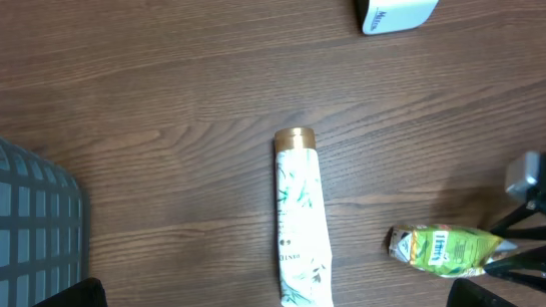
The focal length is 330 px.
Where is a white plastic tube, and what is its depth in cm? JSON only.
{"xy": [303, 232], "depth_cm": 35.6}
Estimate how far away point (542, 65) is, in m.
0.435
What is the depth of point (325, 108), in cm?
41.9
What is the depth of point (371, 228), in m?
0.401
